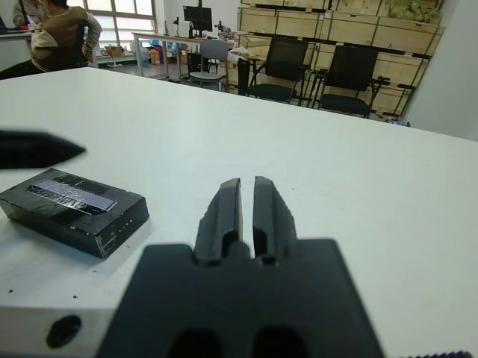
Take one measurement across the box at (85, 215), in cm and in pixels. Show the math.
Actual size: about 12.1 cm
Opposite edges: (5, 191), (135, 231)
Size in the image = sqrt((135 - 5)^2 + (231 - 191)^2) = 136 px
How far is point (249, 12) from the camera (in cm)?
269.4
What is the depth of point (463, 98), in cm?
186.1
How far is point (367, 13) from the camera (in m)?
2.250
